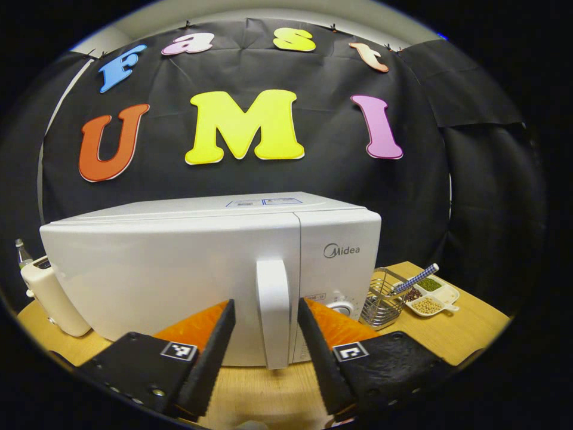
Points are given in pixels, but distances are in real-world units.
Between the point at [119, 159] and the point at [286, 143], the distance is 52 cm.
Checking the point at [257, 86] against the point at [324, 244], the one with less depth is the point at [324, 244].
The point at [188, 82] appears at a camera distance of 42 cm.
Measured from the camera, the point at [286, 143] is 52 cm away.
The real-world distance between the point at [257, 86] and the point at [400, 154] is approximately 56 cm.
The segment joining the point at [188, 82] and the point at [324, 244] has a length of 69 cm.
